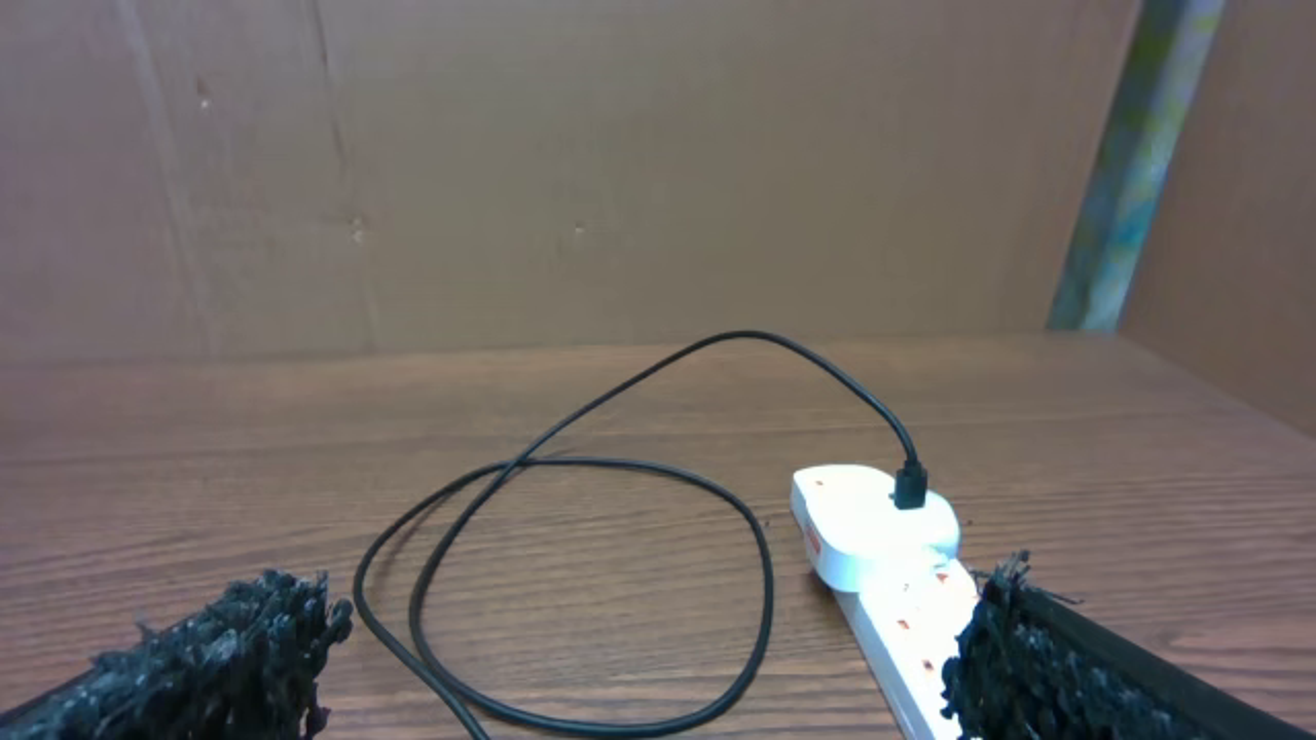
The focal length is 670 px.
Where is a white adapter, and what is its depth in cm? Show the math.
Location: (885, 547)
Opposite edges: (848, 619), (959, 564)
Size in pixels = sqrt((959 - 848)^2 + (619 - 564)^2) = 124 px
True size ≈ 5.9 cm
Distance from the camera = focal length * true size / size in pixels = 670 * 5.9 / 124 = 31.9 cm
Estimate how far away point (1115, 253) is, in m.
0.661
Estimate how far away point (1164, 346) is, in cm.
62.5
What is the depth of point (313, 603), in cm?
9.2
